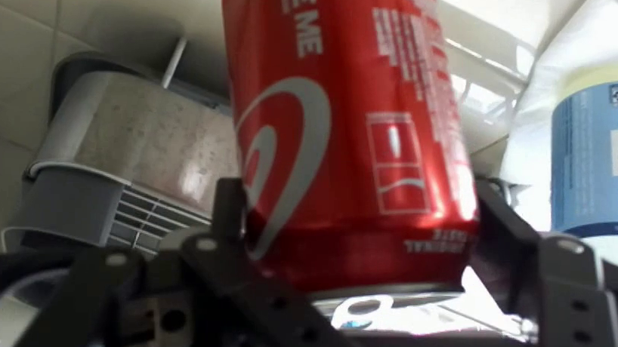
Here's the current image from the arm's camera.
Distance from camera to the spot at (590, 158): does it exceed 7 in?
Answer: Yes
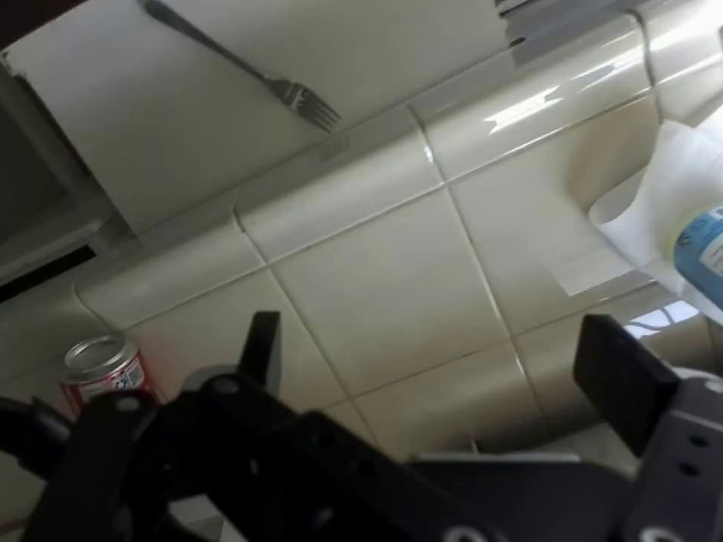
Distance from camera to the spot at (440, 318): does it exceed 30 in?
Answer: No
